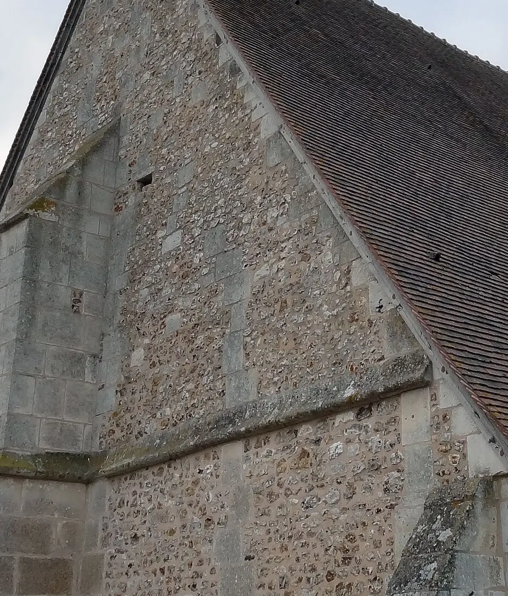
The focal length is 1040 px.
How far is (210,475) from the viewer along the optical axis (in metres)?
7.60

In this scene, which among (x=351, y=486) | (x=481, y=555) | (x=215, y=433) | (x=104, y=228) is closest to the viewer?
(x=481, y=555)

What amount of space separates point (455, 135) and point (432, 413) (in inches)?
178

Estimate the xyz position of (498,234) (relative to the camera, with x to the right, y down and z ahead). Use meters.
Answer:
(1.89, -0.50, 7.94)

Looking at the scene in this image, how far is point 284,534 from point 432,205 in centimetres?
267

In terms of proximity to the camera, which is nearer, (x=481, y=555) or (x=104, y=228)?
(x=481, y=555)

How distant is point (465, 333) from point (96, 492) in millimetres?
3928

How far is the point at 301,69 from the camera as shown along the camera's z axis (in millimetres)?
9086

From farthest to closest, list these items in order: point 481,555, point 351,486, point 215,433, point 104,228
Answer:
point 104,228 → point 215,433 → point 351,486 → point 481,555

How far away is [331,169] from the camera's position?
23.9 feet

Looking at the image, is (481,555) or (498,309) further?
(498,309)

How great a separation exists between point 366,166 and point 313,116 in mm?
693

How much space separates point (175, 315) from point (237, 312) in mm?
897

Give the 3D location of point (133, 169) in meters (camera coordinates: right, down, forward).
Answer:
(-1.10, -1.19, 9.76)

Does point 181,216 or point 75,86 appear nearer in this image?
point 181,216

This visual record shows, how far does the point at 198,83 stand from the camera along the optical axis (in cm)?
911

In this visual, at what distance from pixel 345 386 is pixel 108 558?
2.91 metres

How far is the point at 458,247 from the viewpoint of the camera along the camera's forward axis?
23.8 feet

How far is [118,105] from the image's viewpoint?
10356 mm

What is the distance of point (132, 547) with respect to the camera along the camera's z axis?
26.8 ft

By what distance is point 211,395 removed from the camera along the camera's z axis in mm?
7865

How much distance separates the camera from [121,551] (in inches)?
326

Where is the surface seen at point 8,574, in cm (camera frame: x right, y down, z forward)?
(-187, 211, 815)
